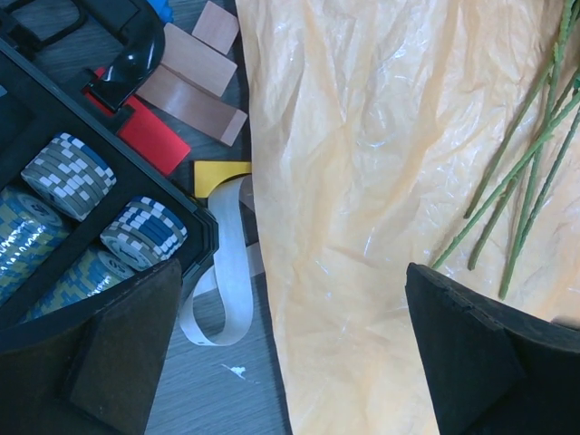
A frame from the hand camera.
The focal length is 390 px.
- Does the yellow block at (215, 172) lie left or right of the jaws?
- left
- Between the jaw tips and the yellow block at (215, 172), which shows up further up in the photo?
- the yellow block at (215, 172)
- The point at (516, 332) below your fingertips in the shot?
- yes
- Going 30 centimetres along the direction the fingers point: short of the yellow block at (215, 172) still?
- no
